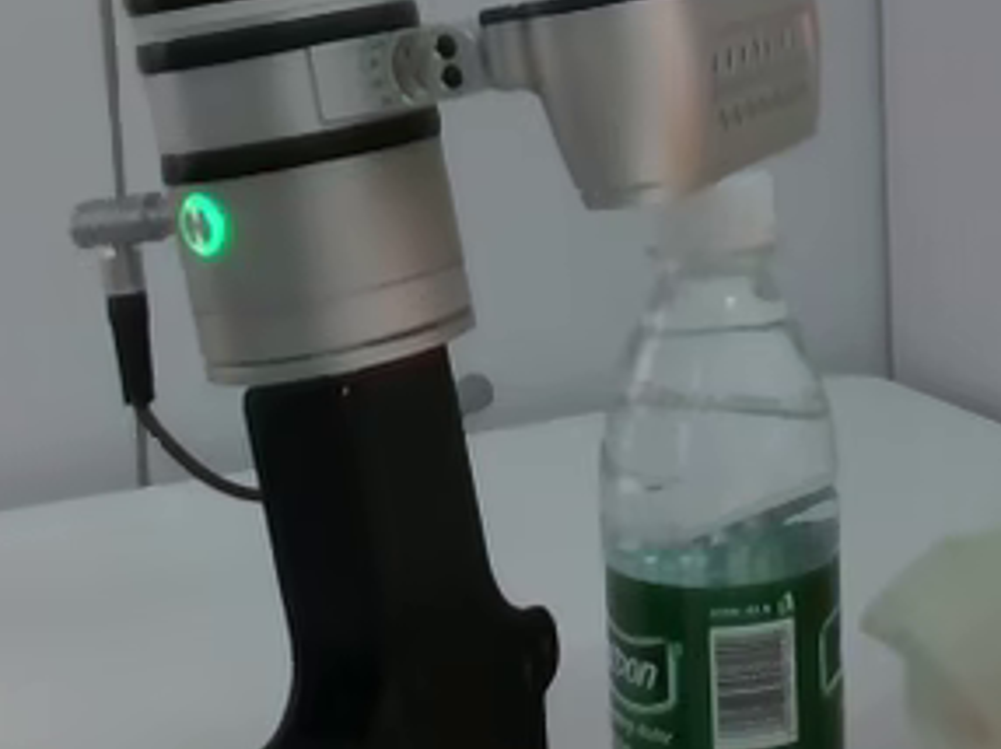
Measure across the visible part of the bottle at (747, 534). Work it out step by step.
Actual size ≈ 5.8 cm
Edge pixels: (603, 539), (838, 532)
Apparent size = √((838 − 603)² + (539 − 532)²) = 235 px
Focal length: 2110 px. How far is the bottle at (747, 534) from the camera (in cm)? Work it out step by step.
Depth = focal length × actual size ÷ apparent size = 2110 × 5.8 ÷ 235 = 52.1 cm
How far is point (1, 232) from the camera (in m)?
0.897
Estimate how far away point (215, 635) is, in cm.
73.1
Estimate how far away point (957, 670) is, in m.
0.572
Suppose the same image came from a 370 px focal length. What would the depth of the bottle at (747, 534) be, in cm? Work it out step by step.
Depth = focal length × actual size ÷ apparent size = 370 × 5.8 ÷ 235 = 9.1 cm
